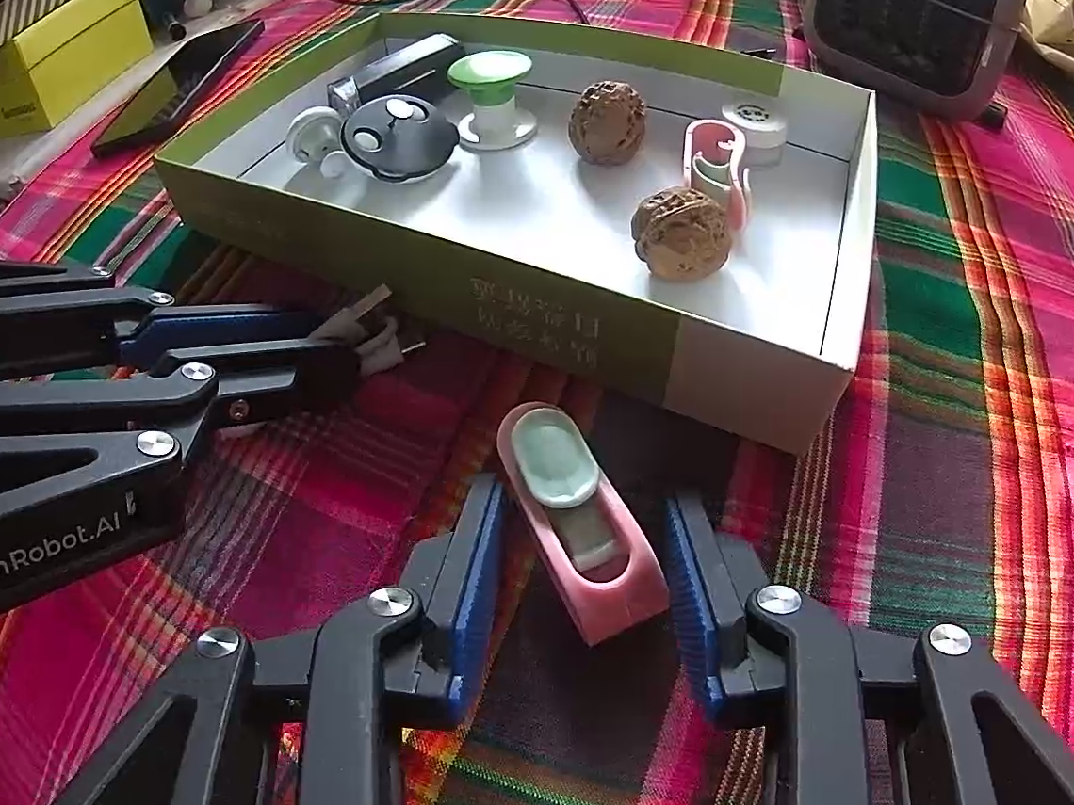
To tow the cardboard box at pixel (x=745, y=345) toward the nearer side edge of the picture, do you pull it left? No.
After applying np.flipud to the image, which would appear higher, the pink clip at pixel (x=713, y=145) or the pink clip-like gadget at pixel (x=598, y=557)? The pink clip-like gadget.
